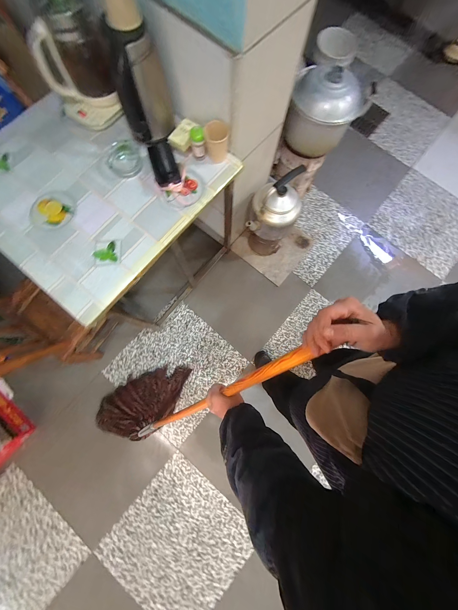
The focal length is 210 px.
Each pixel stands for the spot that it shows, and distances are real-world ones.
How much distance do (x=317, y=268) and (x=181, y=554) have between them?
1.650 metres

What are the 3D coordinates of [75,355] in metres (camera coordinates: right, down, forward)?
(-0.683, 0.225, 0.938)

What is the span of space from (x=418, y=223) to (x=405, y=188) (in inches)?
10.25

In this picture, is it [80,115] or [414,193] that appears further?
[414,193]

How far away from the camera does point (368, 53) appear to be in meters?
1.550

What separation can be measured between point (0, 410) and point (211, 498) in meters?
1.169

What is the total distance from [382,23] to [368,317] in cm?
272.2

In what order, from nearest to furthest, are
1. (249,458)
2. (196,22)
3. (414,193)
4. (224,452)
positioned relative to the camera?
(249,458) → (224,452) → (196,22) → (414,193)

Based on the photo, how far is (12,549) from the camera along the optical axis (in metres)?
1.008

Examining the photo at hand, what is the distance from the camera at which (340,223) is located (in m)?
1.371

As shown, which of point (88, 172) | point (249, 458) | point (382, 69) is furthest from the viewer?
point (382, 69)

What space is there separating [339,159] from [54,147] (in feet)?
5.054

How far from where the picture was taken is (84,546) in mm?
1018

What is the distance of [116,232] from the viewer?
62.9 cm

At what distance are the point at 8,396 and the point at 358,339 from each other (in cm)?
162.9

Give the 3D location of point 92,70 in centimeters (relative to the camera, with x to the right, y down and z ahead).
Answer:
(-40.0, -68.7, 61.9)

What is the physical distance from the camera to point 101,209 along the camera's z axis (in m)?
0.646

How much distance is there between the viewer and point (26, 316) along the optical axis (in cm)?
90.5

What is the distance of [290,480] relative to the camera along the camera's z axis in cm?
28.7

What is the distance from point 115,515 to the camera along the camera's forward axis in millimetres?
1150

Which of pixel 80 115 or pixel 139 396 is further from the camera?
pixel 139 396

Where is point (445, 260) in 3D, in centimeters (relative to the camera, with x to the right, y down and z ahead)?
(135.0, -27.7, 132.0)

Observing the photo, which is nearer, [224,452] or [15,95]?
[224,452]
